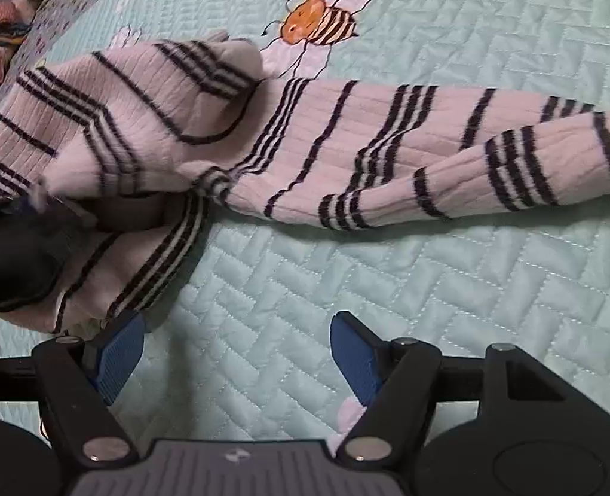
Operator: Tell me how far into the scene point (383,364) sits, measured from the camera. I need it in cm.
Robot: approximately 9.9 cm
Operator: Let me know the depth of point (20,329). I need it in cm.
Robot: approximately 39.4 cm
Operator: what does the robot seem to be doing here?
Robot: it looks like it's handling or folding a piece of fabric laid out on a quilted surface.
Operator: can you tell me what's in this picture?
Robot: a pale pinkish cloth with black stripes lies bunched up on a mint green quilted cover with a cartoon bee on it, with dark gripper fingers with blue pads at the bottom and another dark object at the left edge.
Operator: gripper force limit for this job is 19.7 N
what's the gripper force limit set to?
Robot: 19.7 N
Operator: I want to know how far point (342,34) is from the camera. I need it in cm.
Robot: approximately 30.5 cm
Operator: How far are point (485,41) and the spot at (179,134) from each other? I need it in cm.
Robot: approximately 19.8 cm
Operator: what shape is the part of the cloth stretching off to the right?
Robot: it's a long, narrow strip with a few folds in it.
